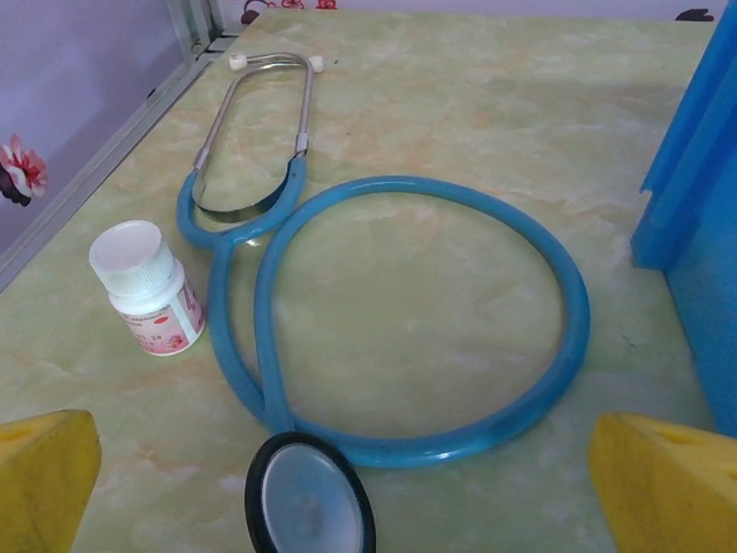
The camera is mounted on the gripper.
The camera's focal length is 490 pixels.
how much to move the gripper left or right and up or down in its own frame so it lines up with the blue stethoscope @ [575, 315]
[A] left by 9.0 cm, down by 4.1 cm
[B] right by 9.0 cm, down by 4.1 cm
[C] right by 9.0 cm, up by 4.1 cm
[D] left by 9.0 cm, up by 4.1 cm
[B]
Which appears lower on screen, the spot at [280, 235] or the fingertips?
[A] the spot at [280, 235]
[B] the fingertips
[B]
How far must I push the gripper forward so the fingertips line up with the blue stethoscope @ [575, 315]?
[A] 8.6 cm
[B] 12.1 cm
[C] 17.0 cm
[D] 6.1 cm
[A]
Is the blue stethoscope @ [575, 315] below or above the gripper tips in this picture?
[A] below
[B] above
[B]
